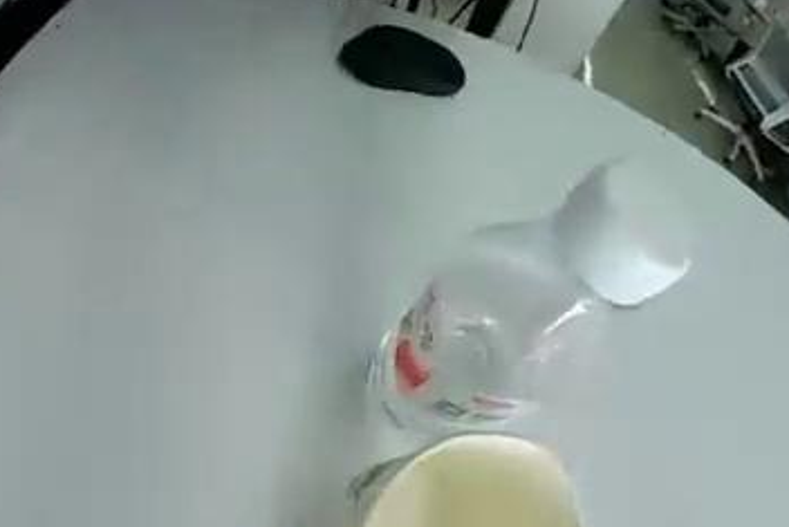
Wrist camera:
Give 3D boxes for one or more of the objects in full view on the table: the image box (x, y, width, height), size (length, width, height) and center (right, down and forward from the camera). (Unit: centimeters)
1. clear plastic bottle: [372, 161, 316, 272]; [4.3, 4.1, 17.5]; [2.1, 3.3, 16.2] cm

